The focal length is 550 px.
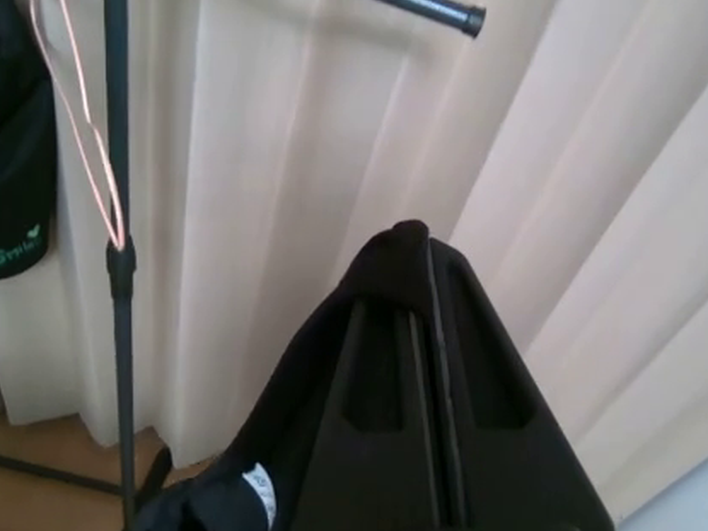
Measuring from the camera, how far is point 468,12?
438 millimetres

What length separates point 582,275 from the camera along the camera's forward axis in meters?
0.810

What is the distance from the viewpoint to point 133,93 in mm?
800

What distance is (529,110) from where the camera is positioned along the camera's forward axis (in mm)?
666

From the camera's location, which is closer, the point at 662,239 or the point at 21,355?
the point at 662,239

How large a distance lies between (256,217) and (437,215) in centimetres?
29.6

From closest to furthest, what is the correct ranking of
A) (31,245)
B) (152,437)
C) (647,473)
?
(31,245), (647,473), (152,437)

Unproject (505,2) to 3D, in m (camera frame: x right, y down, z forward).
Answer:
(0.170, -0.294, 0.623)

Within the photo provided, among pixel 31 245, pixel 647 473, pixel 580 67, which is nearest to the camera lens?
pixel 580 67

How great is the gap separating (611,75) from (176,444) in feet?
3.714

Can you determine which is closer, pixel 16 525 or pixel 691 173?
pixel 691 173

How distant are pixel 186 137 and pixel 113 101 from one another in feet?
0.734

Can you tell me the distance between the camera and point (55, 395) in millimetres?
1295

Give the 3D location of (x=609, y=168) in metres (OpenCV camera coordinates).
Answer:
(0.325, -0.124, 0.699)

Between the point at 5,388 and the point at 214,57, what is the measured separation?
92.7cm

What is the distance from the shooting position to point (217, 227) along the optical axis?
2.907 ft

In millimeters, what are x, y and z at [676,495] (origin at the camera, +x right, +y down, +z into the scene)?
(654, 467, 1088)

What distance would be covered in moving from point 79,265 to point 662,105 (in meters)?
0.897

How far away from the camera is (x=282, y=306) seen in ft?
3.297

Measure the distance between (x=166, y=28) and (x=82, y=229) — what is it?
0.359 meters

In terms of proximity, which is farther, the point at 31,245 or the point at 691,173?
the point at 31,245

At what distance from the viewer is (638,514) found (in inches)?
46.17

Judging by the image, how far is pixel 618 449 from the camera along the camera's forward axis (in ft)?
3.461
